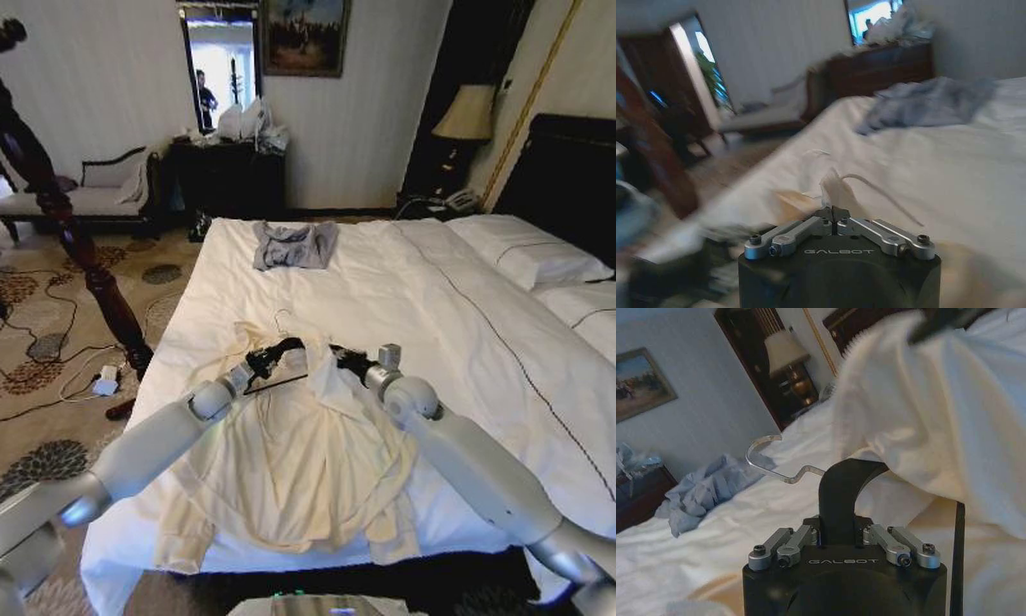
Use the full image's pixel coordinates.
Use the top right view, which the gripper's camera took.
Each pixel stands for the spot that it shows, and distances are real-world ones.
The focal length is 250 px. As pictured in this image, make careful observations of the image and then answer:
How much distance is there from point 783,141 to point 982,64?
2564 mm

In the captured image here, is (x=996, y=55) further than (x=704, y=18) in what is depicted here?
No

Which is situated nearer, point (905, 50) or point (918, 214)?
point (918, 214)

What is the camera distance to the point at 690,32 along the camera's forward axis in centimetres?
448.7

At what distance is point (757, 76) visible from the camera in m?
4.015

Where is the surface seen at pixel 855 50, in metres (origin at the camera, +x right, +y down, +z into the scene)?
(0.434, -1.198, 2.865)

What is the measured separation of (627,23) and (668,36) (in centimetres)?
60.0

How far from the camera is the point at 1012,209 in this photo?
1.384 feet

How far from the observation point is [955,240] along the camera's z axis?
15.74 inches

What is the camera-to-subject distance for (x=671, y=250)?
1.738ft

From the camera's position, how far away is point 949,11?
273.6cm

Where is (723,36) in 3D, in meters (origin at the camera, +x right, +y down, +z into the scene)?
(-1.501, -1.891, 3.947)

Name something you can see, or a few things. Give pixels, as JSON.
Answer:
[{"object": "clothes", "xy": [837, 188]}]

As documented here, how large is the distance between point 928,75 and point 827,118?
1.840m

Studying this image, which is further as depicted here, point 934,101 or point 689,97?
point 689,97

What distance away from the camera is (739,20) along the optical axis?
373.4 cm

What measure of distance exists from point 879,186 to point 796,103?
2.759 meters

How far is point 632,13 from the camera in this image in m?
3.804
